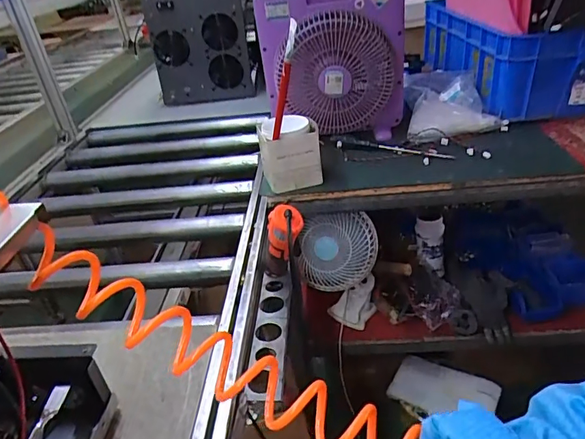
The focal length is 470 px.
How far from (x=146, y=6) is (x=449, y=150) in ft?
3.056

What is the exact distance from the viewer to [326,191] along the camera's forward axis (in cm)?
90.2

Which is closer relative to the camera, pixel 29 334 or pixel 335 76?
pixel 29 334

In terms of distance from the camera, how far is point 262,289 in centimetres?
76.4

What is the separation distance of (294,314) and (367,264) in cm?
22.6

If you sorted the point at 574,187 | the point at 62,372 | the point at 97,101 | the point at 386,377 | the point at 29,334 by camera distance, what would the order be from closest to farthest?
the point at 62,372 < the point at 29,334 < the point at 574,187 < the point at 386,377 < the point at 97,101

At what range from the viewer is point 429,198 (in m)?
0.910

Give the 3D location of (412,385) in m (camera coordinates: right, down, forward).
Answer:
(0.306, 0.424, 1.208)

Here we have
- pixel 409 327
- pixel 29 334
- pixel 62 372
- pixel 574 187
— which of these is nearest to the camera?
pixel 62 372

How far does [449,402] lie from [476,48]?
0.839m

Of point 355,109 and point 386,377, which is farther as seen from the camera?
point 386,377

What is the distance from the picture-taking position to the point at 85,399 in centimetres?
54.8

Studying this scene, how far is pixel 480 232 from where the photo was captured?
1.314 meters

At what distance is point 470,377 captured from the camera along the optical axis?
117.7cm

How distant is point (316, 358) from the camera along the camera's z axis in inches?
45.01

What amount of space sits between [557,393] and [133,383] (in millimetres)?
489

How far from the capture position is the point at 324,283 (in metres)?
1.069

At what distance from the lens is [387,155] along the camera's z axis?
3.137 feet

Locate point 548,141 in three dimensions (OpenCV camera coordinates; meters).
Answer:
(0.533, -0.163, 0.981)

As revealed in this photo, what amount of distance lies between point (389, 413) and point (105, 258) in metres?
0.804

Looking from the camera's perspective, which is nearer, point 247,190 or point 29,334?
point 29,334

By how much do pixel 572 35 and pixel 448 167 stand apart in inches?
14.74

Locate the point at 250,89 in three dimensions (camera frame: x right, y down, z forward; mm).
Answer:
(-126, -390, 1416)
